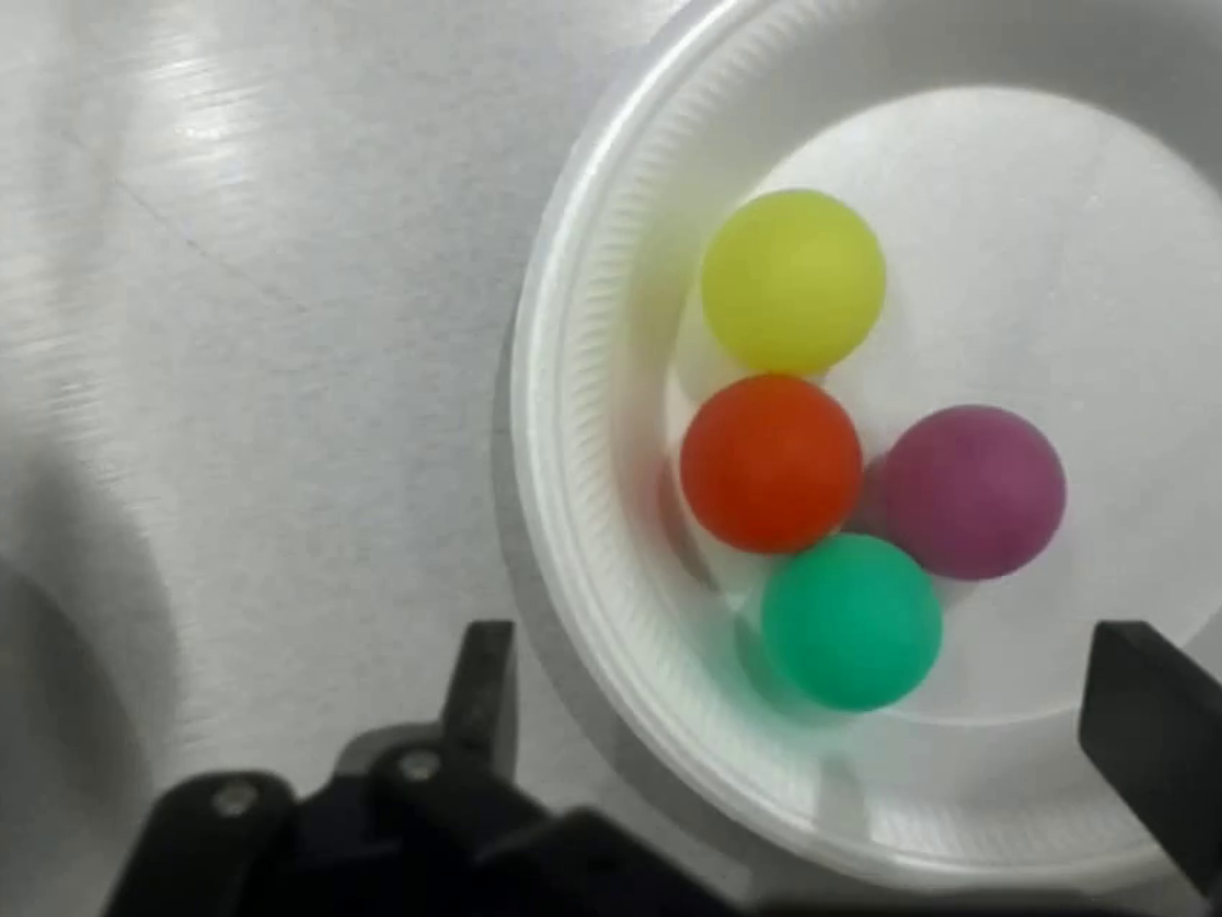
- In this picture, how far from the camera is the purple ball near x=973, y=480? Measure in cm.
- 21.7 centimeters
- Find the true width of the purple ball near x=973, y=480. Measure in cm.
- 3.7 centimeters
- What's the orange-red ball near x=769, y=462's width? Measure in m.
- 0.038 meters
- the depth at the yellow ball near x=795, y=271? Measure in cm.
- 22.5 centimeters
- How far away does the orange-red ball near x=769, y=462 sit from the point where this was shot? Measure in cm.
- 21.4 centimeters
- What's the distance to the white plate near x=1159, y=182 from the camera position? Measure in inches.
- 9.8 inches
